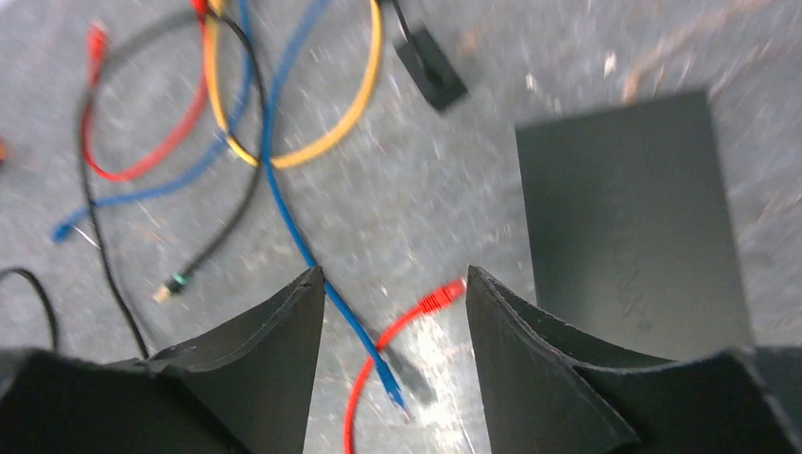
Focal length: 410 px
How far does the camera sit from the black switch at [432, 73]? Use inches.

10.0 in

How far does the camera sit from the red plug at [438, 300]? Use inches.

11.3 in

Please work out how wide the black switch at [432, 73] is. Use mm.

25 mm

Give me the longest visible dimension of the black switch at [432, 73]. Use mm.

52 mm

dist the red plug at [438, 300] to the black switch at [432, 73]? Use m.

0.152 m

